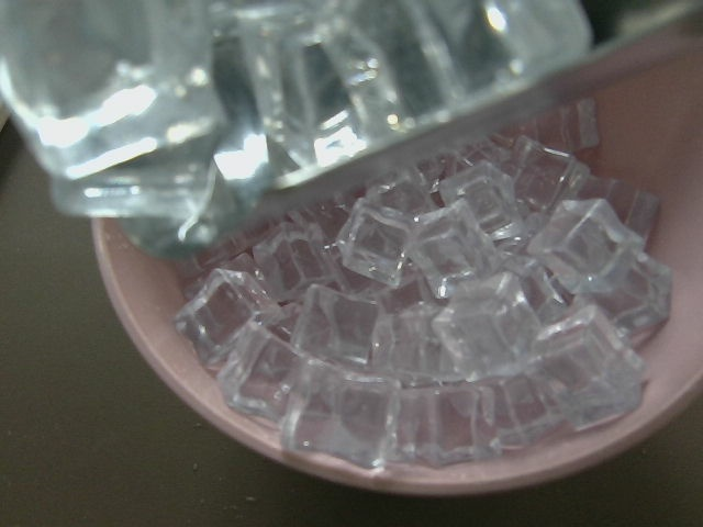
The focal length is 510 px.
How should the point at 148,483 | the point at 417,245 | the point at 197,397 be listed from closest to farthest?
the point at 197,397 < the point at 417,245 < the point at 148,483

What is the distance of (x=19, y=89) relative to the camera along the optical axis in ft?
0.410

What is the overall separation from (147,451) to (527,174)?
19.8cm

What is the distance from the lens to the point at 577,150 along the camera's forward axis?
0.683 ft

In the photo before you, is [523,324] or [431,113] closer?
[431,113]

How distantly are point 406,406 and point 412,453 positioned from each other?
1.4 cm

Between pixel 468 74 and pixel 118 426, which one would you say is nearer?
pixel 468 74

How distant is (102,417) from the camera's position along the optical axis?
0.745 feet

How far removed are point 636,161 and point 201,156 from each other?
0.158 metres

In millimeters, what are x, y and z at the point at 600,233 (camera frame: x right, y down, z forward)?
(83, -11, 170)

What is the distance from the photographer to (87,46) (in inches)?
5.09

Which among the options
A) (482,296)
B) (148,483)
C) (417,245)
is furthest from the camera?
(148,483)

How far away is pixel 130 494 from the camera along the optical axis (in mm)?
214

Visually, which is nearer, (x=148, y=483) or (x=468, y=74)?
(x=468, y=74)

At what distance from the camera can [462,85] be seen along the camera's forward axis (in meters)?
0.120

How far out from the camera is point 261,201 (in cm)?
13.0

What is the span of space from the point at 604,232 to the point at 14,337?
0.856 ft

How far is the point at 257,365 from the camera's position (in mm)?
165

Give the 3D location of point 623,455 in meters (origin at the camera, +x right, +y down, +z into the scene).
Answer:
(0.111, 0.077, 0.208)

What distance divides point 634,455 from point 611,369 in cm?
9.2

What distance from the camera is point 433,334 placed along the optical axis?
16.7cm

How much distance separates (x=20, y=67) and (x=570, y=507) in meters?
0.235

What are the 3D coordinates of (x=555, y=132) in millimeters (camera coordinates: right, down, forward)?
(83, -55, 209)
